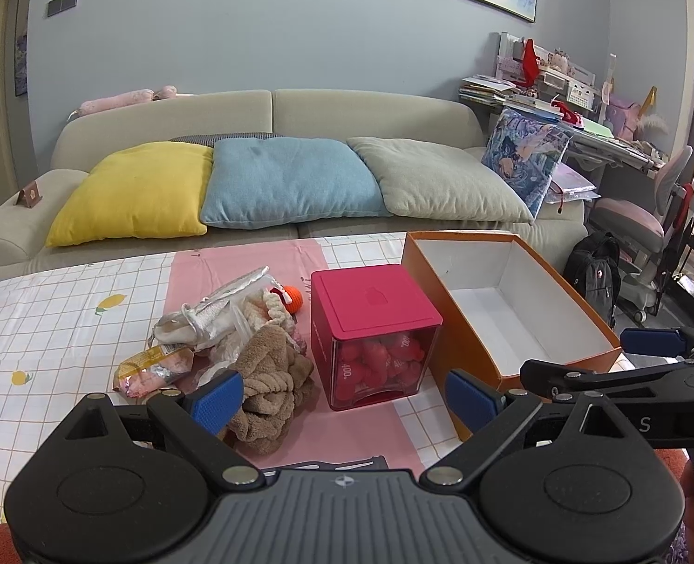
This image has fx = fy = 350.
(1) Depth reading at the surface at x=517, y=169?
(1) 98.1 centimeters
(2) 184.5 centimeters
(3) 347.1 centimeters
(4) 652.7 centimeters
Solution: (1) 98.1 centimeters
(2) Let me know the depth of the surface at x=214, y=301.
(1) 21.7 centimeters
(2) 55.4 centimeters
(3) 34.7 centimeters
Solution: (3) 34.7 centimeters
(3) What's the z-distance of the surface at x=432, y=55 from the camera?
(1) 141.5 centimeters
(2) 269.5 centimeters
Solution: (1) 141.5 centimeters
(4) Give me the range from the camera to the surface at x=278, y=161.
(1) 80.1 centimeters
(2) 40.9 centimeters
(3) 156.9 centimeters
(4) 307.4 centimeters
Solution: (1) 80.1 centimeters
(5) Find the depth of the surface at x=609, y=98.
(1) 82.8 centimeters
(2) 144.7 centimeters
(3) 442.1 centimeters
(4) 252.9 centimeters
Solution: (2) 144.7 centimeters
(6) Please tell me the depth of the surface at x=99, y=216 as seen from the camera.
(1) 62.1 centimeters
(2) 33.7 centimeters
(3) 18.3 centimeters
Solution: (1) 62.1 centimeters
(7) Camera distance of the surface at x=466, y=433?
(1) 16.8 centimeters
(2) 34.8 centimeters
Solution: (2) 34.8 centimeters
